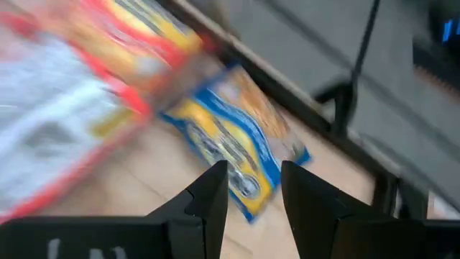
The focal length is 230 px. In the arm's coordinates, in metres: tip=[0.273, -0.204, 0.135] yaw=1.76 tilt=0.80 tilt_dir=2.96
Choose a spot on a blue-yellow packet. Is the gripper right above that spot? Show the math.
Blue-yellow packet: pixel (233, 147)
Where the gripper would land: (205, 192)
Offset right in the image ~ 0.025 m
Offset up in the image ~ 0.043 m
Image right, in the arm's axes = (cos(yaw), sin(yaw)) = (cos(1.76), sin(1.76)) = (-0.188, 0.982)
Image up, in the arm's axes = (-sin(yaw), cos(yaw)) = (-0.982, -0.188)
Move = offset right * image right + offset up * image up = 0.025 * (-0.188, 0.982) + 0.043 * (-0.982, -0.188) = (-0.047, 0.016) m
Target = tip + move = (0.273, -0.204) + (-0.047, 0.016) = (0.226, -0.188) m
Distance to move = sqrt((-0.047)**2 + 0.016**2) = 0.050 m
Lined up (within 0.02 m)? 0.050 >= 0.02, so no
